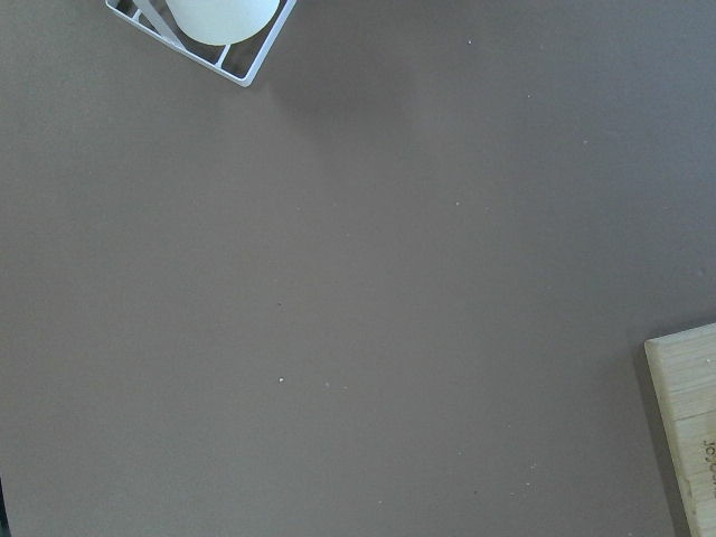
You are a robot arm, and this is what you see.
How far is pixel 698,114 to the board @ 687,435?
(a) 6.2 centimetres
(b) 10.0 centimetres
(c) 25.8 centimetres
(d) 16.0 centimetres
(c) 25.8 centimetres

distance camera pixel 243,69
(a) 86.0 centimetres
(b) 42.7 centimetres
(b) 42.7 centimetres

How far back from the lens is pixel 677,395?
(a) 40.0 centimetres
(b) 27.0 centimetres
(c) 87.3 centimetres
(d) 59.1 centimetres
(a) 40.0 centimetres

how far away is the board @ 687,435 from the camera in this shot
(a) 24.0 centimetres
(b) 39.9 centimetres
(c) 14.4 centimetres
(b) 39.9 centimetres

